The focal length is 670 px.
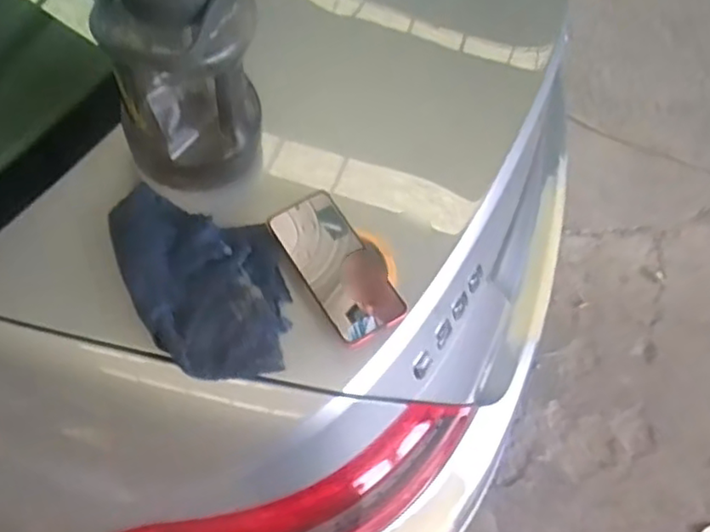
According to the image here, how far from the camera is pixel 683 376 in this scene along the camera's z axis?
5.445 feet

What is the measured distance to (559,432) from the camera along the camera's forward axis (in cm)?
162.0

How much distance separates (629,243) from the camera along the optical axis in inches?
72.70

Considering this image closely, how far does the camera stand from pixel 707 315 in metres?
1.751

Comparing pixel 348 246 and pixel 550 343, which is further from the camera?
pixel 550 343

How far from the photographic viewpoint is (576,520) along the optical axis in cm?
156.1

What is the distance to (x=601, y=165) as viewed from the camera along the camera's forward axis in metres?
2.058

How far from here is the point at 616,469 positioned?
61.77 inches

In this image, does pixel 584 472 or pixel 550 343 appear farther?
pixel 550 343

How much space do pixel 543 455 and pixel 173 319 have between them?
120.9cm

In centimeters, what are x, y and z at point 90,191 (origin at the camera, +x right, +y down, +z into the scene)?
(-29.2, -8.2, 73.4)

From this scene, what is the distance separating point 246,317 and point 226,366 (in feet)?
0.166

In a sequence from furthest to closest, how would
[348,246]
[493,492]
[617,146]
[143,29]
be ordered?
[617,146] → [493,492] → [348,246] → [143,29]

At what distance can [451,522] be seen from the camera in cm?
94.3

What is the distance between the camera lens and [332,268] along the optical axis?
0.672 meters

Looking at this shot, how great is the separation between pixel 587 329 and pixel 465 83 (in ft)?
2.965

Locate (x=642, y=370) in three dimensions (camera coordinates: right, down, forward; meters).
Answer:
(0.705, 0.258, 1.669)

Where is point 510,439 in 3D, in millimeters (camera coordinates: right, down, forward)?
(361, 404, 1570)

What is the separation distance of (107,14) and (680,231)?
1709 mm

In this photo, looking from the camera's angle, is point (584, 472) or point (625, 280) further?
point (625, 280)

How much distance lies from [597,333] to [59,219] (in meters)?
1.375

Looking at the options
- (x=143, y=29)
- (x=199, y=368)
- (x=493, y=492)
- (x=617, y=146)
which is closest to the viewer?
(x=143, y=29)

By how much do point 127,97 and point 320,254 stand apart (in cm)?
23.8
